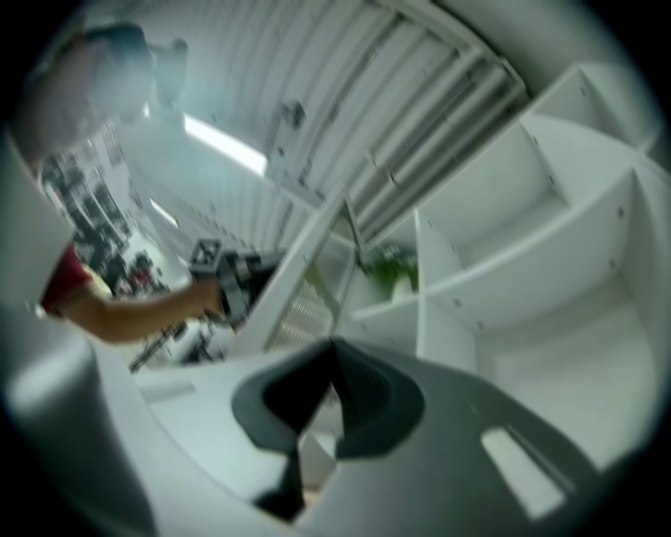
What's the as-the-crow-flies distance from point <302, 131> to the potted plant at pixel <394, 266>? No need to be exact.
Approx. 144cm.
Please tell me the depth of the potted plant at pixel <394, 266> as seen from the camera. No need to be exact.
Approx. 55cm.
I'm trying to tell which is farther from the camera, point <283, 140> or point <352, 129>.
Point <283, 140>.
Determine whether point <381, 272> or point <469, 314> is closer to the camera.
Point <469, 314>.
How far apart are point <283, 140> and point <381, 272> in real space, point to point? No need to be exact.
Approx. 155cm.
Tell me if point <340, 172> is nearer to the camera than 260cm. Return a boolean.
True
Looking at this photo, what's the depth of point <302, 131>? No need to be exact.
Approx. 116cm.
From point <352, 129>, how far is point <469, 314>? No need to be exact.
Approx. 146cm.
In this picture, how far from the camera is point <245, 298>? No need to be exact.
Approx. 25cm.
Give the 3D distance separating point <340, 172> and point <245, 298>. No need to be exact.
Approx. 149cm.
